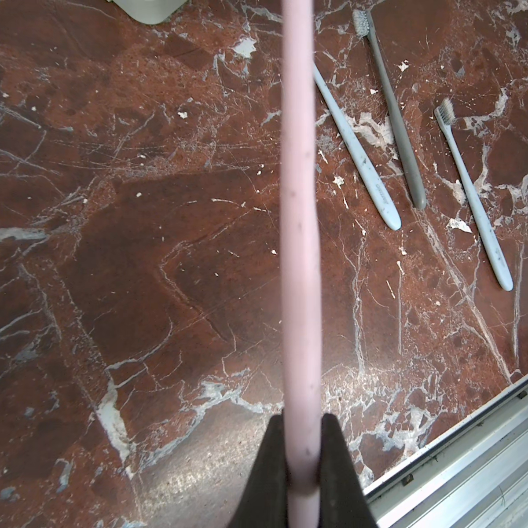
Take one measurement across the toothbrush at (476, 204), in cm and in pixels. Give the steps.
Real size ≈ 18.2 cm
Edges: (441, 104), (506, 290)
Size in the image = √((506 − 441)² + (290 − 104)²) = 197 px
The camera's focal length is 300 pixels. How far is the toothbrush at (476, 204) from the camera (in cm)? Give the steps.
Depth = focal length × real size / size in the image = 300 × 18.2 / 197 = 27.7 cm
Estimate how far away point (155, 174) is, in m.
0.204
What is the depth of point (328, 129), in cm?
25.6
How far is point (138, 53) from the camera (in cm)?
21.2
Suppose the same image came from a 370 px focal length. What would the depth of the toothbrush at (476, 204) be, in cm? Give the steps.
Depth = focal length × real size / size in the image = 370 × 18.2 / 197 = 34.2 cm
